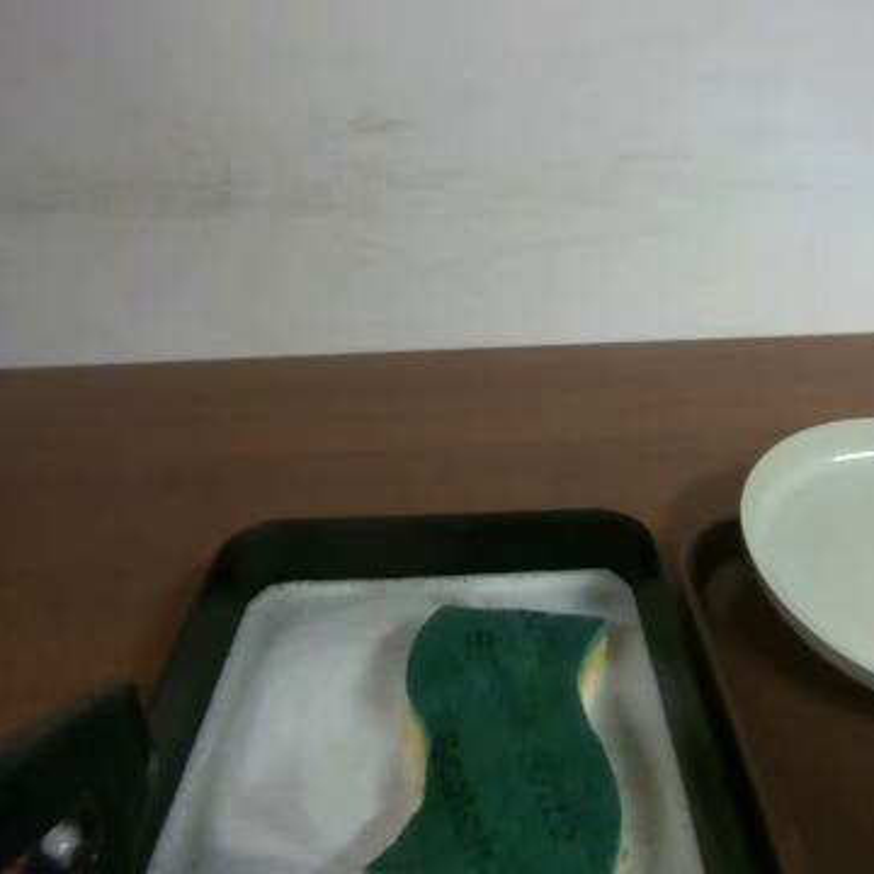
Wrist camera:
Moving the brown tray located at (824, 736) which way, left or right, would make it less off-centre in the picture? Format: JSON
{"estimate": "left"}
Which way should the gripper drift, left or right, to bump into the brown tray located at (824, 736)? Format: JSON
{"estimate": "right"}
